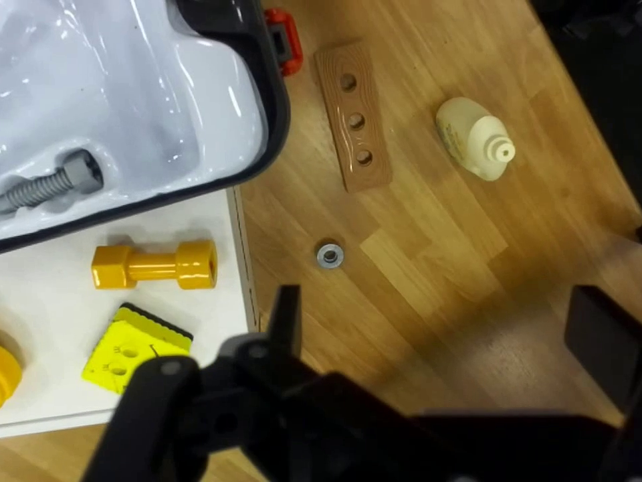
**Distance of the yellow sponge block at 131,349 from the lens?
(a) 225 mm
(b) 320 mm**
b

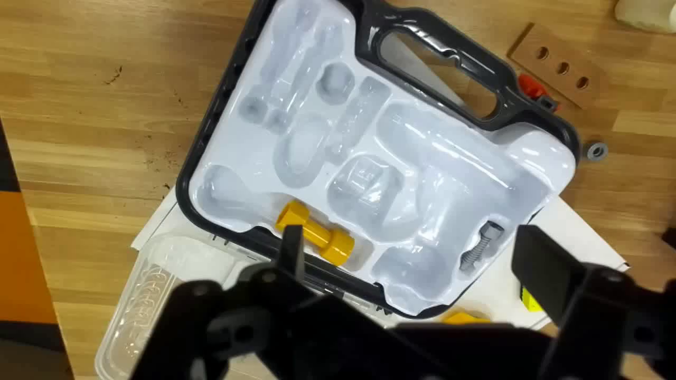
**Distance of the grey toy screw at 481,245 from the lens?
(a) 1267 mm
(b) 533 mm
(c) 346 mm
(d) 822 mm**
c

